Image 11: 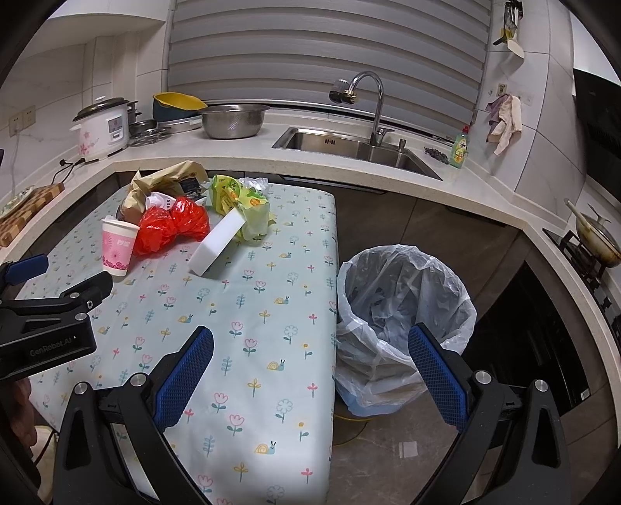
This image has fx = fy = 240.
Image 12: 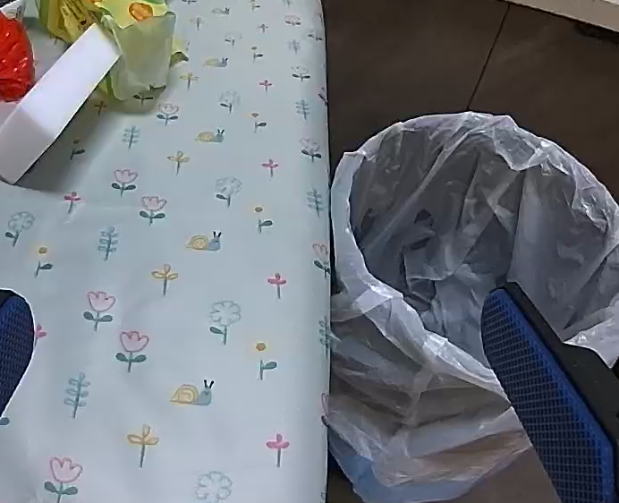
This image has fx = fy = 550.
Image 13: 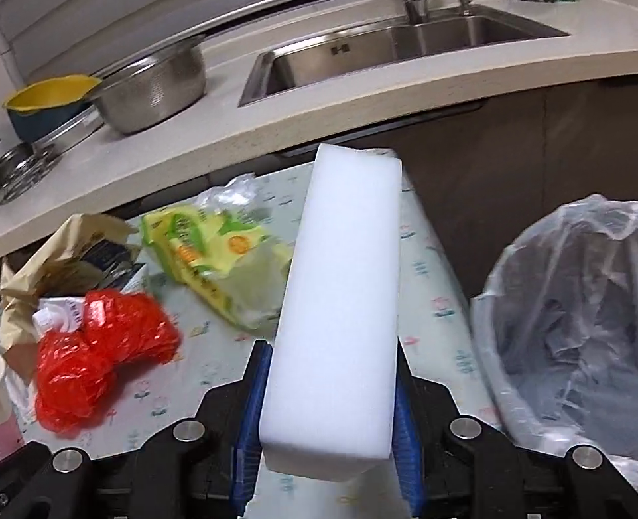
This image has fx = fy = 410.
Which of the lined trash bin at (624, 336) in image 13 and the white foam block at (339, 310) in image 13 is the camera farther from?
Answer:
the lined trash bin
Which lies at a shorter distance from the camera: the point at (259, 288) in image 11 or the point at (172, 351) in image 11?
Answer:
the point at (172, 351) in image 11
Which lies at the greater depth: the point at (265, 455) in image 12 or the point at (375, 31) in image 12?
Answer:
the point at (375, 31) in image 12
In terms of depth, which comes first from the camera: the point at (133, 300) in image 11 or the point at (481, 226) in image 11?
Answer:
the point at (133, 300) in image 11
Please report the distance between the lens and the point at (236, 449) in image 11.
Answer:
17.4 cm
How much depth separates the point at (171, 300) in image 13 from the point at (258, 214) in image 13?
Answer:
7.1 cm
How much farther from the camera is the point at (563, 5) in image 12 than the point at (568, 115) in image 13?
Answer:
9.4 cm
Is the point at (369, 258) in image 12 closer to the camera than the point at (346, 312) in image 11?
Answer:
no
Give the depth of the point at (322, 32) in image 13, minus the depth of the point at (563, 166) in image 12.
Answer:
48.4 cm
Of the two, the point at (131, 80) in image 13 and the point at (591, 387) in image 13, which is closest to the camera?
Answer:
the point at (591, 387) in image 13
